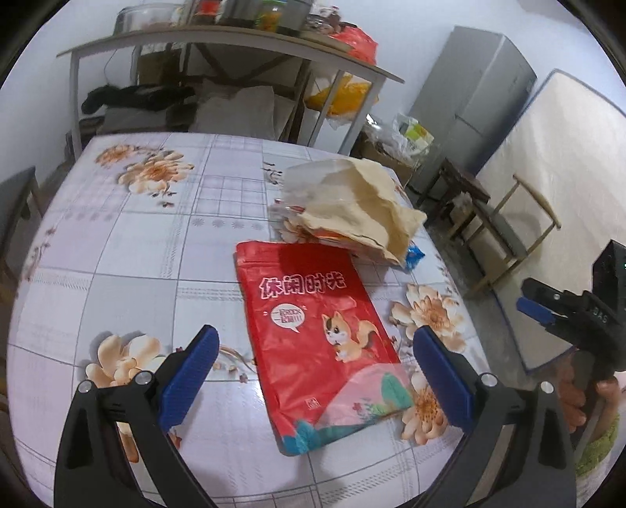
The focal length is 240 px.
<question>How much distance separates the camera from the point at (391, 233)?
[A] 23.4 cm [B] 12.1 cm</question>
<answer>[A] 23.4 cm</answer>
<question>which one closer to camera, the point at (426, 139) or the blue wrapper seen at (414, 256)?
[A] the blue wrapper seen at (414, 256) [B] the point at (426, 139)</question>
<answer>[A] the blue wrapper seen at (414, 256)</answer>
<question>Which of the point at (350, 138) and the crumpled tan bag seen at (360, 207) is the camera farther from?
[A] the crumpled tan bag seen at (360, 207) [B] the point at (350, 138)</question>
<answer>[B] the point at (350, 138)</answer>
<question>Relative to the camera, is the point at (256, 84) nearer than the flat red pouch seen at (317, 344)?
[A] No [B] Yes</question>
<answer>[A] No</answer>
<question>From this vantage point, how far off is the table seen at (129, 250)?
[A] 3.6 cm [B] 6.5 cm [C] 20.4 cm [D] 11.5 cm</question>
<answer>[C] 20.4 cm</answer>
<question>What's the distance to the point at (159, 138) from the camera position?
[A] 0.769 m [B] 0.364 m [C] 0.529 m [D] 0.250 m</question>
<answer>[B] 0.364 m</answer>
